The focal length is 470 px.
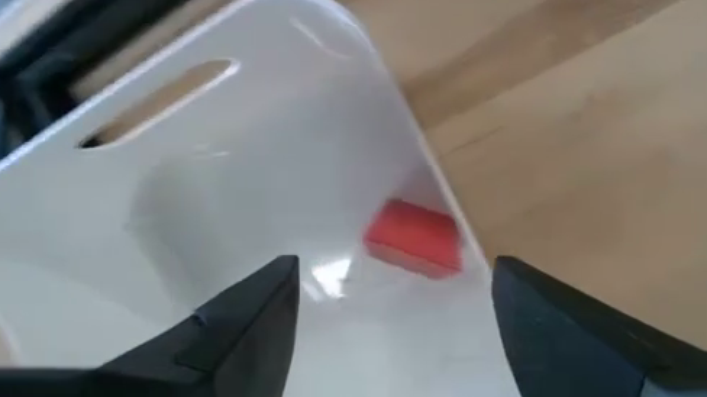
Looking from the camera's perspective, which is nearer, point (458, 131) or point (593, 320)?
point (593, 320)

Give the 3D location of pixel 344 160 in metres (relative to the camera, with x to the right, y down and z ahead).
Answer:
(-0.004, -0.016, 0.195)

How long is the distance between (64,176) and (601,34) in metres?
0.19

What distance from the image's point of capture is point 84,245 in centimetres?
18.2

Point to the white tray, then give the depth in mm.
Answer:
[155, 194], 217 mm

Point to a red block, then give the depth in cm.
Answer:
[412, 236], 17.4 cm

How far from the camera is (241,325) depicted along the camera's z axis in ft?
0.23

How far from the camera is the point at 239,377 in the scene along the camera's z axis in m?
0.07

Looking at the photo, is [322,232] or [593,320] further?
[322,232]

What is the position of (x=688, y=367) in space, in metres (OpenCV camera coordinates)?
(0.044, 0.022, 0.060)

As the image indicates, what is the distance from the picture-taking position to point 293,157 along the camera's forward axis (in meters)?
0.20

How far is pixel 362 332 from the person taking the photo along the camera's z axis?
0.21 metres

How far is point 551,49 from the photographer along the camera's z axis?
168 millimetres

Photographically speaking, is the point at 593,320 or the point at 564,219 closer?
the point at 593,320

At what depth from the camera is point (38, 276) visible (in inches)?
6.28

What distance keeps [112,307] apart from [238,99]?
3.74 inches

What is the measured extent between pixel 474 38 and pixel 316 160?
0.08 m

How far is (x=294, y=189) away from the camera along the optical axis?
0.20 m

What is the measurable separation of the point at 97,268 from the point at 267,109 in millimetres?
92
